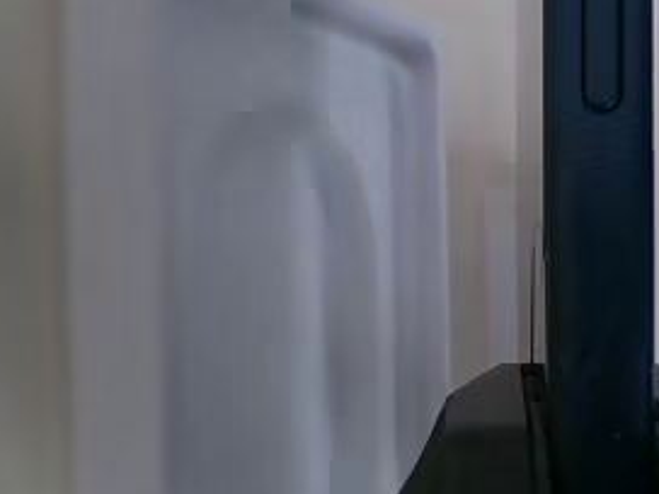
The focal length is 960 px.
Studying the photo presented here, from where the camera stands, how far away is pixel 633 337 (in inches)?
2.71

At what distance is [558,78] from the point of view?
0.237 feet

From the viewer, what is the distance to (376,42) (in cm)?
24.8

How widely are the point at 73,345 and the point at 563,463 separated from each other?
111 millimetres

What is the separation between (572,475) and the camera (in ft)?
0.227

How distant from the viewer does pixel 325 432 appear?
8.51 inches

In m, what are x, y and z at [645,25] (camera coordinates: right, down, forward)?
(0.024, -0.017, 0.072)

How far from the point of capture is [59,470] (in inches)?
6.31

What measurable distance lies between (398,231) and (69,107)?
0.106 metres

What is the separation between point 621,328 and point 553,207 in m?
0.011

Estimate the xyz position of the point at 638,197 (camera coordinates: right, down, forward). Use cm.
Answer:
(2.3, -0.4, 7.0)

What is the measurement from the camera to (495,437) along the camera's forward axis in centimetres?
7.5

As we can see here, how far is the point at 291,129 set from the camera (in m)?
0.217

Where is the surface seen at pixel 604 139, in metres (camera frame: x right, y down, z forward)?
(0.021, -0.008, 0.071)

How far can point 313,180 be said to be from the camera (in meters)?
0.223
